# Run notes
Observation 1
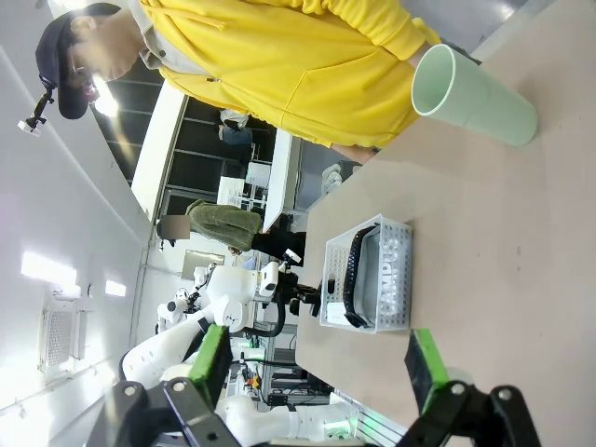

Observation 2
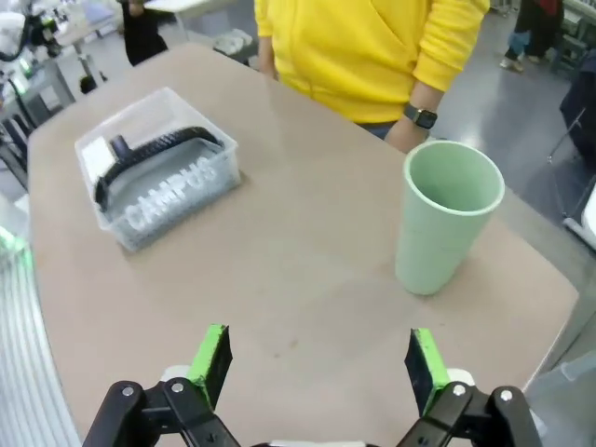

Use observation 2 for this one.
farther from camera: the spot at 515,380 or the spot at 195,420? the spot at 515,380
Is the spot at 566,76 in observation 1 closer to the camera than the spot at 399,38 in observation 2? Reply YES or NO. YES
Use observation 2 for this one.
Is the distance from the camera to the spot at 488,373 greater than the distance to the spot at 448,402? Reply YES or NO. YES
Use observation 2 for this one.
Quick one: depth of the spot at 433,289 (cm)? approx. 28.6 cm
